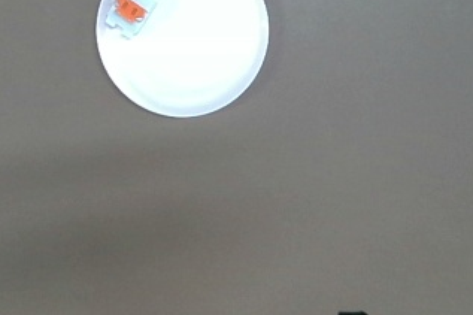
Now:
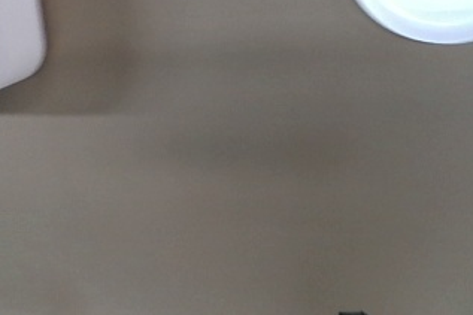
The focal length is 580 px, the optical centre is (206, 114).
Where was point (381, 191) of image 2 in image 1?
[164, 253]
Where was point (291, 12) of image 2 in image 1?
[62, 105]
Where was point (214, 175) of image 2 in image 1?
[7, 269]
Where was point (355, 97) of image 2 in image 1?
[129, 173]
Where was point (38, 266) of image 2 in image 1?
out of view
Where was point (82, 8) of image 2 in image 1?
out of view
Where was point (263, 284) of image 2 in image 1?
out of view
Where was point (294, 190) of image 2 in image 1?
[87, 268]
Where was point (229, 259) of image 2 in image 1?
out of view
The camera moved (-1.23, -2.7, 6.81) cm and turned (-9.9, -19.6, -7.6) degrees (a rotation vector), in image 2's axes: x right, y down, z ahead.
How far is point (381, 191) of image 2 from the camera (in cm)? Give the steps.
Match in image 1: (164, 253)
Lens distortion: small
With the camera's turn undone = (164, 253) rotated by (9.9, 19.6, 7.6) degrees = (353, 159)
Parallax in y = 159 - 191 = -32 px
Pixels from centre = 159 - 114 = 45 px
Depth = (focal length * move down - pixels from centre * move ahead) / parallax = (580 * (-2.7) - 45 * 6.81) / (-32) = (-1566 - 306.45) / (-32) = -1872.45 / (-32) = 58.5 cm
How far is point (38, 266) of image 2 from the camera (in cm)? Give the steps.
Match in image 1: out of view, so can't triangulate
Depth ≈ 79.9 cm
